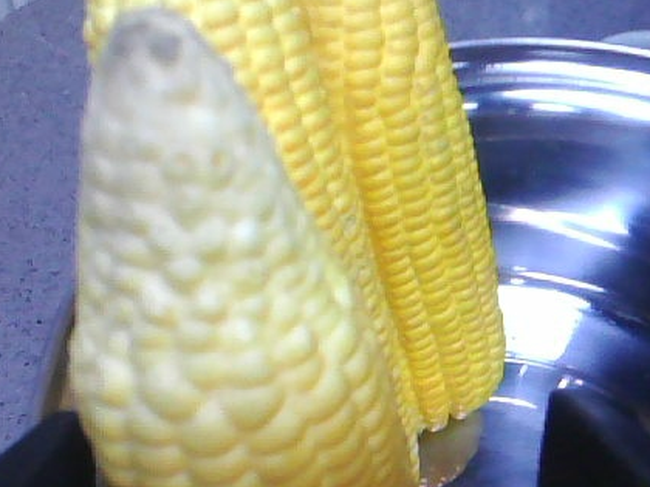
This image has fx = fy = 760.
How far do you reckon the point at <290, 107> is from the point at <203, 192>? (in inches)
2.7

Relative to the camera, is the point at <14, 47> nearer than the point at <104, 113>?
No.

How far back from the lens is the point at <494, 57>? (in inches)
9.2

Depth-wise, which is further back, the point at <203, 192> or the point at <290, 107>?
point at <290, 107>

